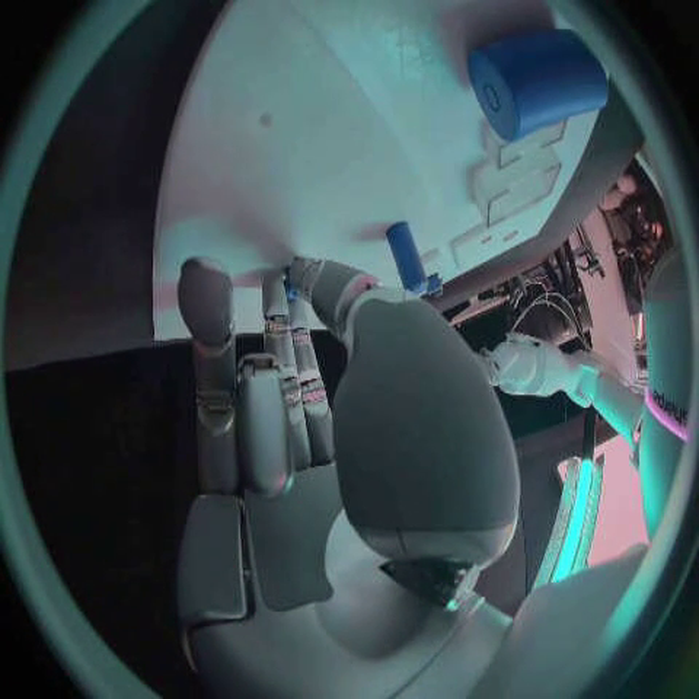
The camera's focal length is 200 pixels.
Q1. How far from the camera would you say the point at x=249, y=280 is? Answer in m.
A1. 0.123 m

Q2. Which of the point at x=329, y=197 or the point at x=217, y=207 is the shorter distance from the camera?
A2. the point at x=217, y=207

Q3. How far away does the point at x=341, y=191 sit from the point where this was shot? Answer in m.
A3. 0.087 m

Q4. What distance separates the point at x=472, y=224 from the camera? Answer in m.
A4. 0.157 m

